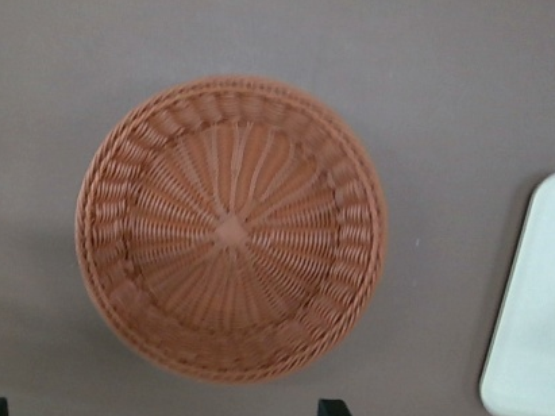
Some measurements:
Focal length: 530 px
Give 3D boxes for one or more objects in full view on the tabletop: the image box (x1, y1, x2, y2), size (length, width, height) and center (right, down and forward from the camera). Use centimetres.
1. brown wicker basket: [77, 76, 386, 382], [28.2, 27.9, 5.8], [-4.9, 2.3, 51.6] cm

